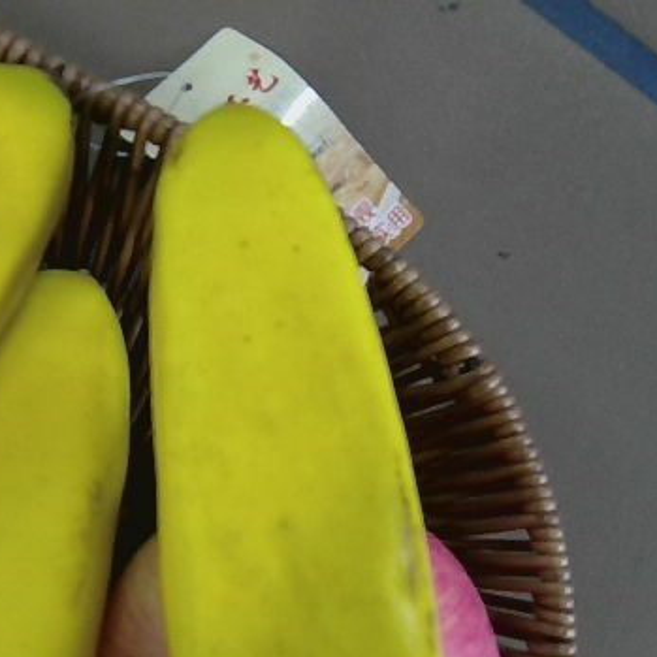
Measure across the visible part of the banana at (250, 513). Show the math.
True size ≈ 3.6 cm
Edges: (159, 525), (417, 494)
Size in the image = √((417 − 159)² + (525 − 494)²) = 260 px
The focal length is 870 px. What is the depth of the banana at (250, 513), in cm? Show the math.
Distance = focal length × true size / size in the image = 870 × 3.6 / 260 = 12.0 cm
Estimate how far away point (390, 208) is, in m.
0.22
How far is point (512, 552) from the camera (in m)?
0.19
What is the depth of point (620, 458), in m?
0.23
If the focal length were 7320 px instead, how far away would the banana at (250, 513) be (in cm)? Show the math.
Distance = focal length × true size / size in the image = 7320 × 3.6 / 260 = 101.4 cm
